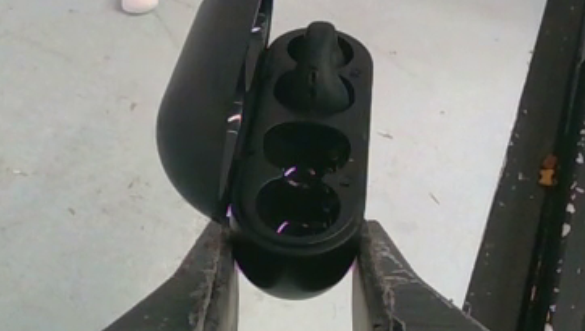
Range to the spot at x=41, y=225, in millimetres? The camera is 275 millimetres from the spot at x=41, y=225.
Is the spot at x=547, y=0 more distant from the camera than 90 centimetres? No.
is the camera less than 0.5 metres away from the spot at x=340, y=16 Yes.
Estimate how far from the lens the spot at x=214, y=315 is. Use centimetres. It's roughly 9.7 centimetres from the lens.
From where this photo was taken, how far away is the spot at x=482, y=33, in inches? 15.4 inches, roughly.
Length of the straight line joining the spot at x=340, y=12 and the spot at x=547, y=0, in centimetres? My estimate is 13.7 centimetres.
